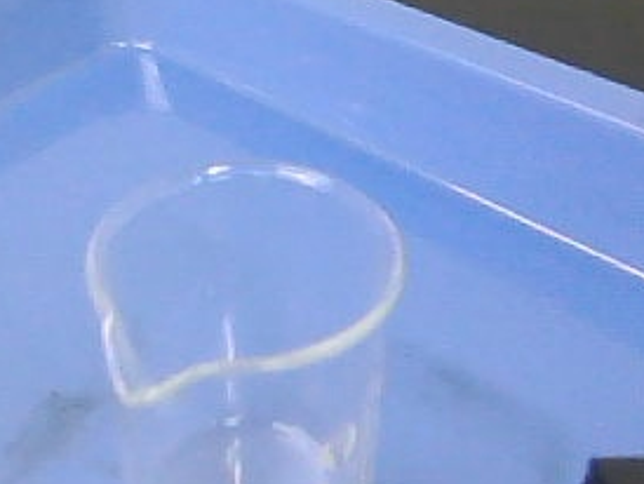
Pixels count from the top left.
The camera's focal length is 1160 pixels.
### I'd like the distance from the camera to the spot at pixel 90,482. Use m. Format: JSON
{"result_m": 0.223}

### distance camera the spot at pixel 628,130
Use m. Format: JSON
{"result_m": 0.253}

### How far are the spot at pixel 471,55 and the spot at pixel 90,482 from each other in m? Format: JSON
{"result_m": 0.131}

